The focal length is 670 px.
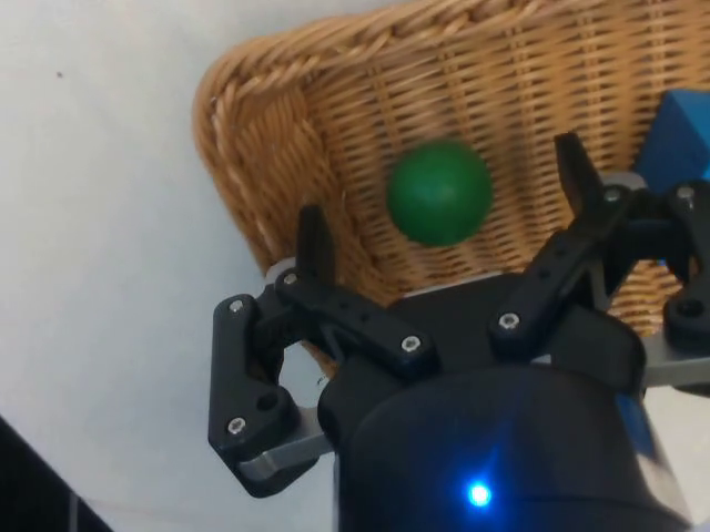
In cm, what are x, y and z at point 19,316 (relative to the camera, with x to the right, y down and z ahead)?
(-19.5, 2.2, 39.3)

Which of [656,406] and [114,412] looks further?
[114,412]

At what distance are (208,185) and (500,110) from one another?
14.1 cm

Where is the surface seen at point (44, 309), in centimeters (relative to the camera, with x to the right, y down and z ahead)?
(-17.8, 1.8, 38.8)

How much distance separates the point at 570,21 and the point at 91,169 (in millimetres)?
221

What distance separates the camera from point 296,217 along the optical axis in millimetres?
277

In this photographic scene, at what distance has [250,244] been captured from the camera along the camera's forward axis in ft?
0.874

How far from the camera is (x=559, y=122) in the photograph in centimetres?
28.1

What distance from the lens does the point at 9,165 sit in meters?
0.324

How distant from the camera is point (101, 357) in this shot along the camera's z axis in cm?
41.3

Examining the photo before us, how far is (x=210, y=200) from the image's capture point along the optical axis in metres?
0.331

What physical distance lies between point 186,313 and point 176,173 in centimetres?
9.4

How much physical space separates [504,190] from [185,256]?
6.59 inches

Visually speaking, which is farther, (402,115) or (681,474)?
(681,474)

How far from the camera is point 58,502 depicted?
53.6 cm

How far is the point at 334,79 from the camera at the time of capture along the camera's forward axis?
270 millimetres

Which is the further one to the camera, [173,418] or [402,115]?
[173,418]

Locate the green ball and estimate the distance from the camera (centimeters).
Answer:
(440, 191), 25.8 centimeters
